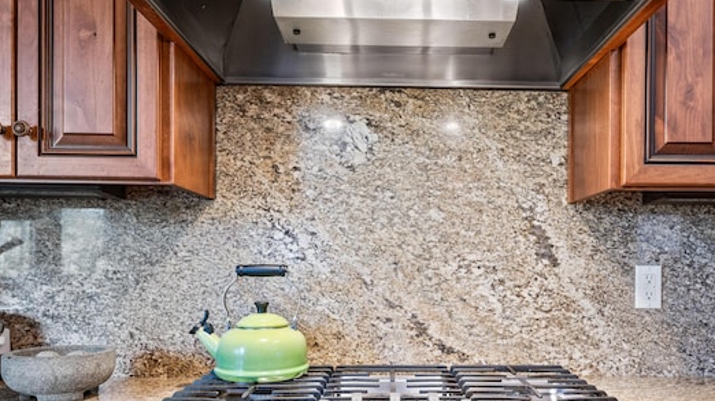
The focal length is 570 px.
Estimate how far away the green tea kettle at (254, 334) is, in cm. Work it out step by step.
Edges: (189, 332), (302, 332)
True span ≈ 27.3 cm
Span in pixels = 302 − 189 = 113 px
Distance from the camera = focal length × true span / span in pixels = 570 × 27.3 / 113 = 137.7 cm
